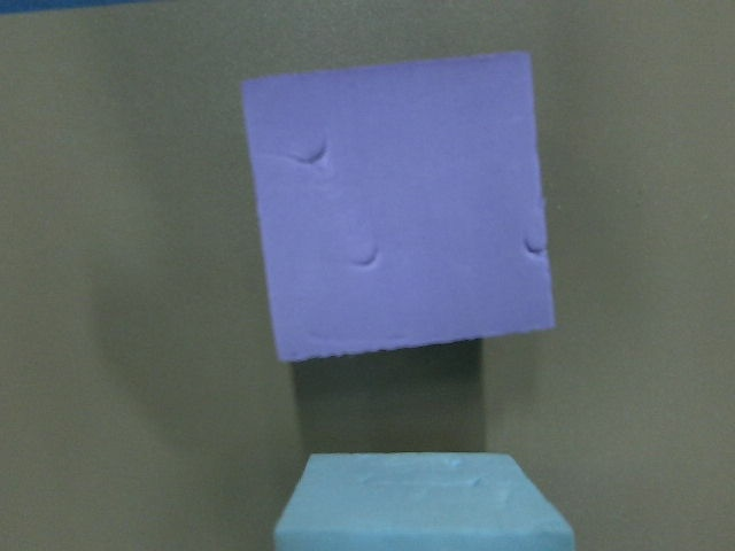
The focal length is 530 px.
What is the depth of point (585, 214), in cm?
17.5
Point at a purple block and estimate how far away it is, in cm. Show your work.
Location: (396, 171)
Edge pixels: (260, 220), (541, 192)
Apparent span = √((541 - 260)² + (220 - 192)²) = 282 px
Actual span ≈ 6.0 cm
Distance = focal length × actual span / apparent span = 530 × 6.0 / 282 = 11.3 cm
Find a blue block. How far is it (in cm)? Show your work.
Location: (356, 502)
Edge pixels: (289, 502), (548, 502)
Apparent span = 548 - 289 = 259 px
Actual span ≈ 5.9 cm
Distance = focal length × actual span / apparent span = 530 × 5.9 / 259 = 12.1 cm
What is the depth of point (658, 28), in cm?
17.0
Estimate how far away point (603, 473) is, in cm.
18.5
